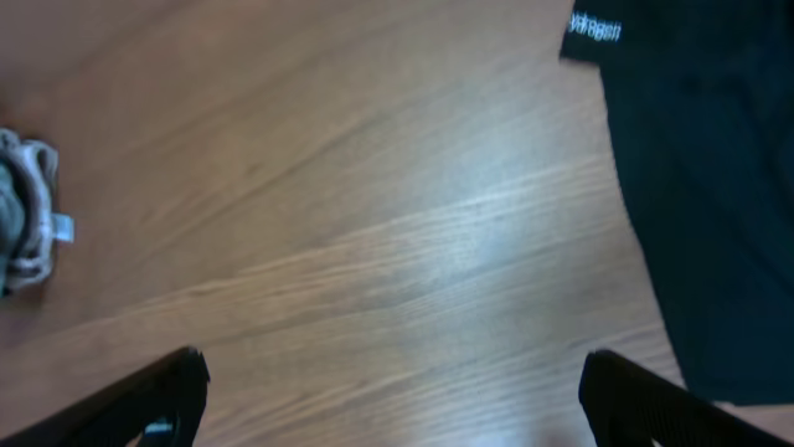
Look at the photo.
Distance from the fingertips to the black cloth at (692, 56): 40 cm.
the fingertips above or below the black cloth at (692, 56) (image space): Below.
